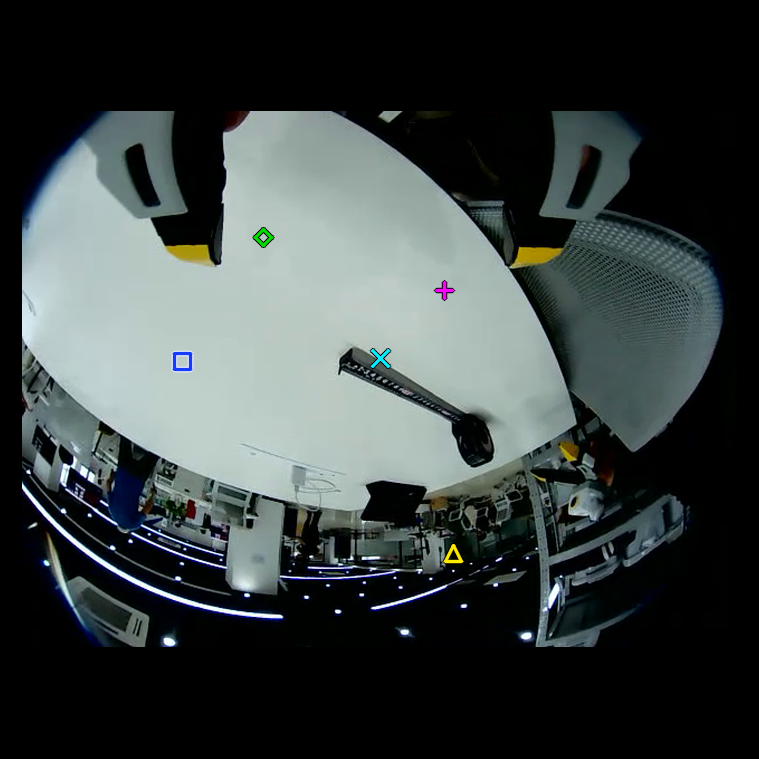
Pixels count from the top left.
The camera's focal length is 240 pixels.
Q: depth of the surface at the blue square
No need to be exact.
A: 11 inches
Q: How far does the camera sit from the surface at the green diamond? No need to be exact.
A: 7 inches
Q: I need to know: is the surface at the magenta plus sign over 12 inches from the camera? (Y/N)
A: N
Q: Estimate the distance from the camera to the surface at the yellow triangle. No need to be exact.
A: 187 inches
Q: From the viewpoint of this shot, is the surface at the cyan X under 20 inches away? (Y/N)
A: Y
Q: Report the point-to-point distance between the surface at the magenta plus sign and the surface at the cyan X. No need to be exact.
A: 5 inches
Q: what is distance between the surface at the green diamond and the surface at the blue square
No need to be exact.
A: 10 inches
